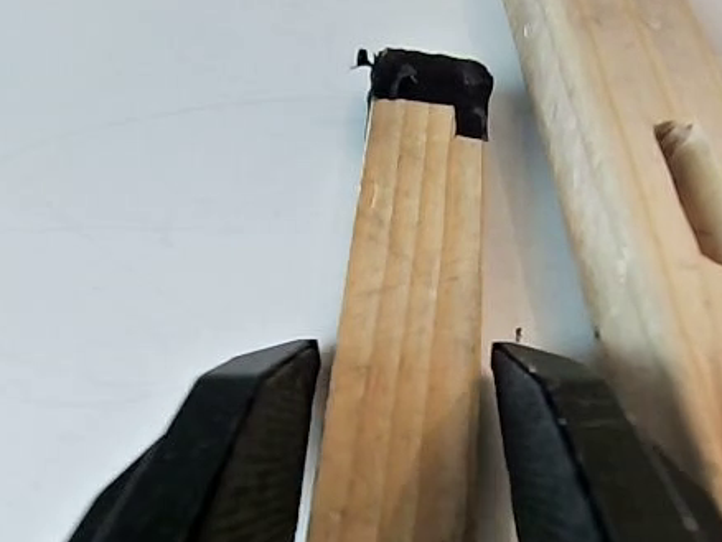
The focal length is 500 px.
**What's the camera's distance to the loose crossbar seen at x=416, y=371? (Unit: mm) Answer in a sentence.**
The loose crossbar seen at x=416, y=371 has a depth from the camera of 89 mm.

**camera to the point at x=678, y=363 longer than camera to the point at x=482, y=224? Answer yes or no.**
No.

**Work out how far the point at x=162, y=284 is from the camera's viewpoint. (Unit: mm) Answer in a sentence.**
Judging by eye, the point at x=162, y=284 is 105 mm from the camera.

**How far from the loose crossbar seen at x=416, y=371 is the point at x=678, y=363? (Unit: mm) Answer in a sentence.**
Taking depth into account, the point at x=678, y=363 and the loose crossbar seen at x=416, y=371 are 43 mm apart.

**Estimate how far the point at x=27, y=363 lies from the point at x=343, y=350 in the physical scene. (Unit: mm) Answer in a sentence.**
The 3D distance between the point at x=343, y=350 and the point at x=27, y=363 comes to 58 mm.

**How far from the camera would you say the point at x=605, y=178 is? (Unit: mm) Answer in a sentence.**
In this image, the depth of the point at x=605, y=178 is roughly 96 mm.

